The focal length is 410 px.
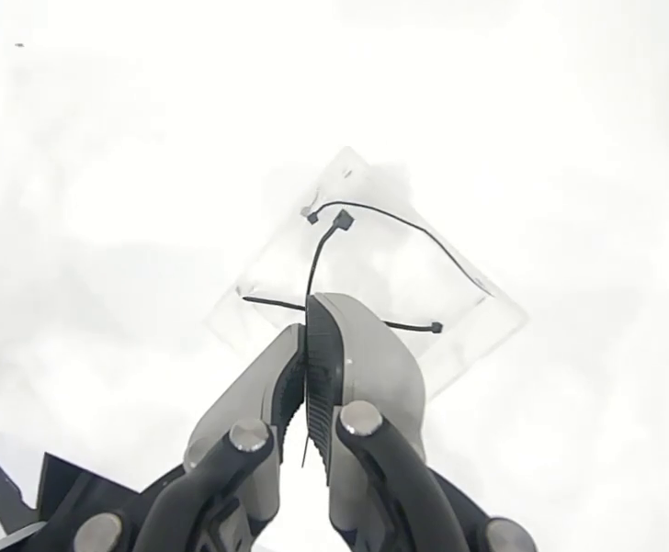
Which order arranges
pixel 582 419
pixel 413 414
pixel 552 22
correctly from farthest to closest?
pixel 582 419, pixel 552 22, pixel 413 414

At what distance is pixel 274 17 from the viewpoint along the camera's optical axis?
187mm

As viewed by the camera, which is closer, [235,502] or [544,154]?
[235,502]

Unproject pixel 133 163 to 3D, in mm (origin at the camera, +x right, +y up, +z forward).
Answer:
(-103, 55, 207)

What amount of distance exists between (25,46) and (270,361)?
213mm

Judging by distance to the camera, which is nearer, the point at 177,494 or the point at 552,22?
the point at 177,494

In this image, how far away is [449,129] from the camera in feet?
0.62

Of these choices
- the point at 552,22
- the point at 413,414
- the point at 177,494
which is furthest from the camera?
the point at 552,22

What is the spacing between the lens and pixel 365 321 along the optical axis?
0.11 metres

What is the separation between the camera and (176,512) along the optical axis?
2.52 inches

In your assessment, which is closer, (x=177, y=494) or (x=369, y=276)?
(x=177, y=494)

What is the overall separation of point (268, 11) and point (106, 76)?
0.08 metres

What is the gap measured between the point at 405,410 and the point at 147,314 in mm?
182

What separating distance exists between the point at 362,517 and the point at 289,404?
0.03m

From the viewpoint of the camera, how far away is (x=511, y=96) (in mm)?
184

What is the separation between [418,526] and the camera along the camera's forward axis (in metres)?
0.06

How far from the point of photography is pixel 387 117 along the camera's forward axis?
19.0 centimetres

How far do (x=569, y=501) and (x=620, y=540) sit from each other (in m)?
0.04

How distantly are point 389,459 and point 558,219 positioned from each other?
6.17 inches

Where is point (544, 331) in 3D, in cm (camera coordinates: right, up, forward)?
(9.9, -2.8, 20.1)

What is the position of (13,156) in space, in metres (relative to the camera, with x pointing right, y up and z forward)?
(-0.172, 0.062, 0.214)

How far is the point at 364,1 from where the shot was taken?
18.3 centimetres

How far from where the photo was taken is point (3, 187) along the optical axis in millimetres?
218
